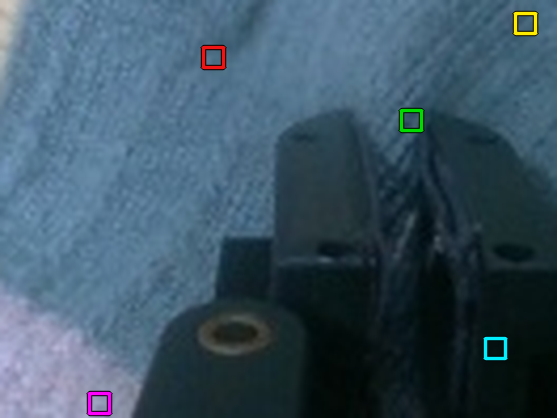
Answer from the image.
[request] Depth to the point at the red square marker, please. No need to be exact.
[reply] 11 cm
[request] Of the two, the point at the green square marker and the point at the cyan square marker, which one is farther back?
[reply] the point at the green square marker
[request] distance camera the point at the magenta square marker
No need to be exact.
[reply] 10 cm
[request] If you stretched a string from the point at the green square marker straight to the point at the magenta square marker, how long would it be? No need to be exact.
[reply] 5 cm
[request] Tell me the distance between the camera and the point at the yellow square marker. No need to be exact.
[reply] 10 cm
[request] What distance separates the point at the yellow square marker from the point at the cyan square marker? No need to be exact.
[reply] 4 cm
